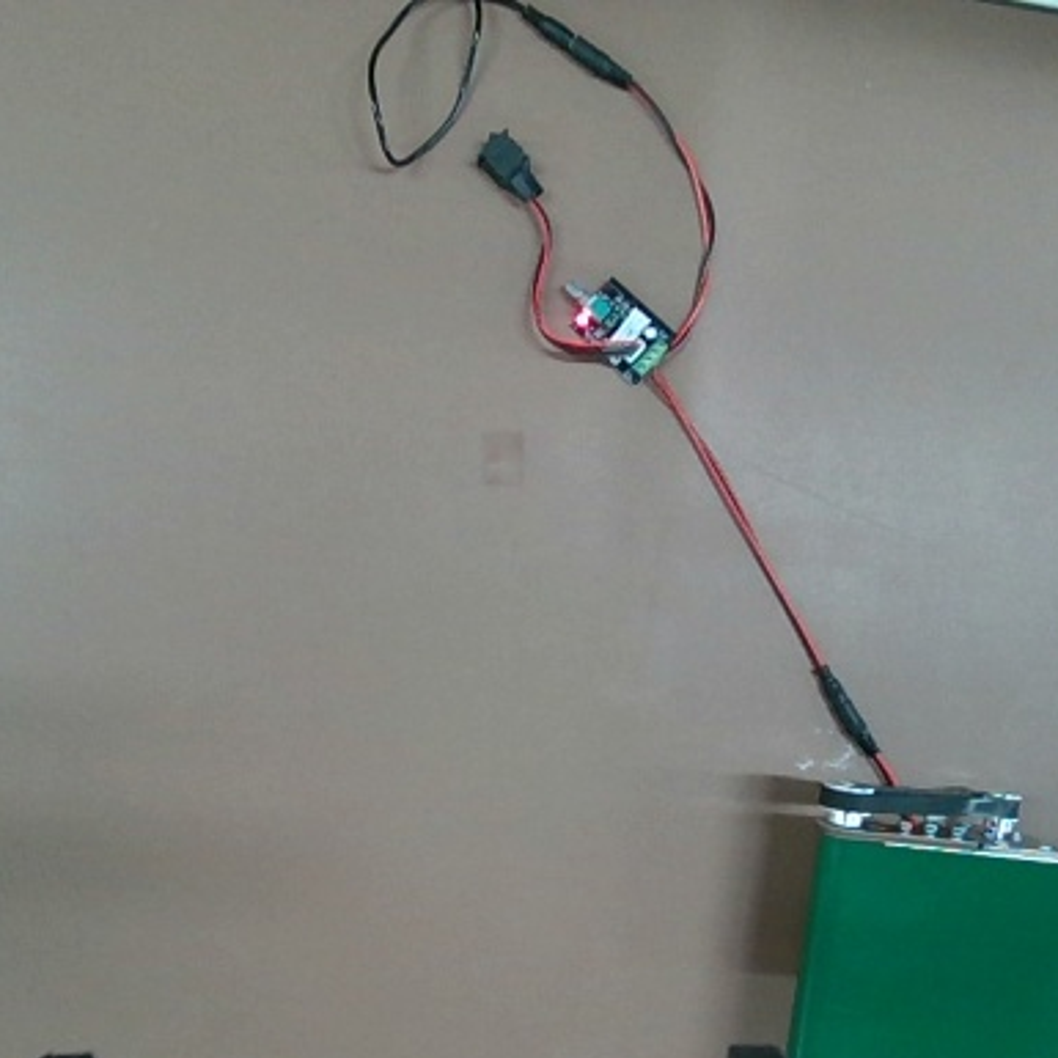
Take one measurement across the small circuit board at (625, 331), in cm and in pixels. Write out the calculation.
True size ≈ 5.5 cm
Edge pixels: (586, 292), (658, 364)
Apparent size = √((658 - 586)² + (364 - 292)²) = 102 px
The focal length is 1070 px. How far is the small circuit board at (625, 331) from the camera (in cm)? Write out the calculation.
Depth = focal length · true size / apparent size = 1070 · 5.5 / 102 = 57.7 cm
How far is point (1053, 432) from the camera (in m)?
0.605
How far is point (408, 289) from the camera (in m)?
0.577
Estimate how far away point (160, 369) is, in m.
0.574
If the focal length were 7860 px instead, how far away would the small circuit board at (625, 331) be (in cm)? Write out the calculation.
Depth = focal length · true size / apparent size = 7860 · 5.5 / 102 = 423.8 cm
